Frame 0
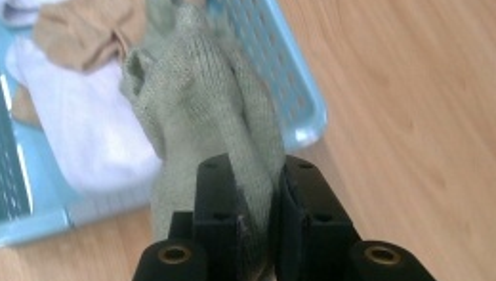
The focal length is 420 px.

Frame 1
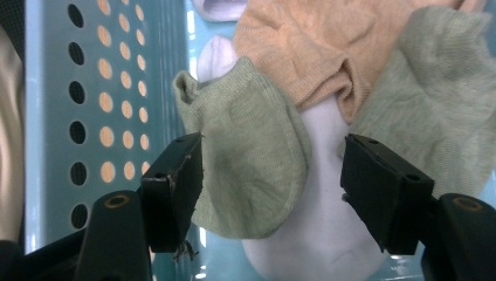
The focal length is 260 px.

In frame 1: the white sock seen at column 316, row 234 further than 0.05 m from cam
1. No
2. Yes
2
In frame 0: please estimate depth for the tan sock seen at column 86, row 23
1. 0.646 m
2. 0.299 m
2
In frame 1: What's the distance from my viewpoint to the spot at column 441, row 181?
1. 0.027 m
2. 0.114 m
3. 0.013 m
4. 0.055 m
2
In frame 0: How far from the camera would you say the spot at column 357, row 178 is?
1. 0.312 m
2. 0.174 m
1
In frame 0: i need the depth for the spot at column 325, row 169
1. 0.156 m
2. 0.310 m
2
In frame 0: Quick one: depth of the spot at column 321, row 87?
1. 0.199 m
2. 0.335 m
2
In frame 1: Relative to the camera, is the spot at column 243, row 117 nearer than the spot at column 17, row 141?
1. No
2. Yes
2
